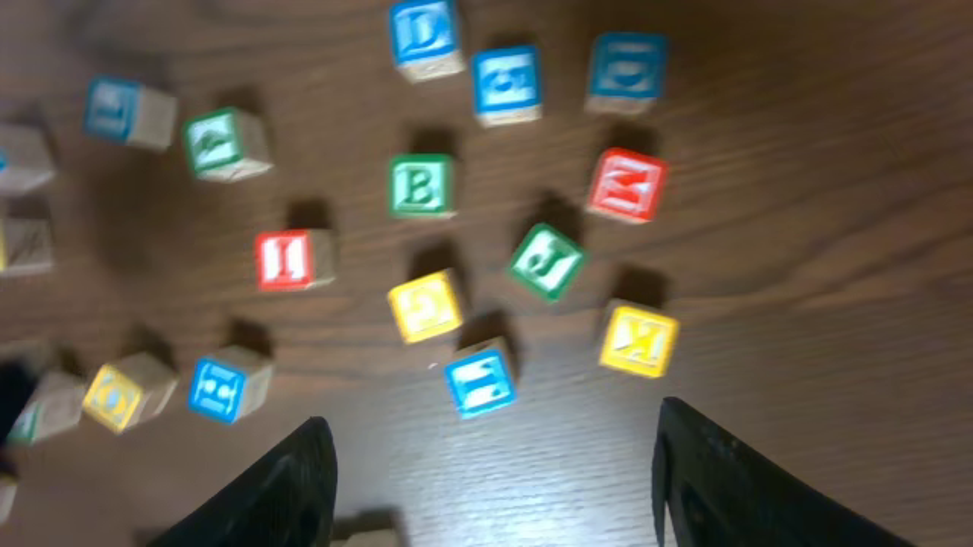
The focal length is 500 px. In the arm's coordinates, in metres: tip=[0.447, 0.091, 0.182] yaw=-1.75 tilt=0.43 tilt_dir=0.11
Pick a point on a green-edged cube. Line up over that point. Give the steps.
Green-edged cube: pixel (549, 259)
Going straight down, the gripper lands at: (526, 327)
Offset right in the picture ≈ 0.012 m
Offset up in the picture ≈ 0.038 m
Picture right, in the arm's axes = (cos(yaw), sin(yaw)) = (cos(-1.75), sin(-1.75)) = (-0.178, -0.984)
Picture up, in the arm's axes = (-sin(yaw), cos(yaw)) = (0.984, -0.178)
Move = offset right · picture right + offset up · picture up = 0.012 · (-0.178, -0.984) + 0.038 · (0.984, -0.178) = (0.035, -0.019) m
New position = tip + move = (0.447, 0.091) + (0.035, -0.019) = (0.482, 0.072) m
Length of the move = √(0.035² + (-0.019)²) = 0.040 m
Lined up before the move (within 0.02 m)? 0.040 ≥ 0.02, so no
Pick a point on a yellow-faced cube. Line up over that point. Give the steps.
Yellow-faced cube: pixel (423, 303)
Going straight down, the gripper lands at: (526, 327)
Offset right in the picture ≈ -0.052 m
Offset up in the picture ≈ 0.015 m
Picture right, in the arm's axes = (cos(yaw), sin(yaw)) = (cos(-1.75), sin(-1.75)) = (-0.178, -0.984)
Picture up, in the arm's axes = (-sin(yaw), cos(yaw)) = (0.984, -0.178)
Move = offset right · picture right + offset up · picture up = -0.052 · (-0.178, -0.984) + 0.015 · (0.984, -0.178) = (0.024, 0.048) m
New position = tip + move = (0.447, 0.091) + (0.024, 0.048) = (0.471, 0.139) m
Length of the move = √(0.024² + 0.048²) = 0.054 m
Lined up before the move (within 0.02 m)? 0.054 ≥ 0.02, so no
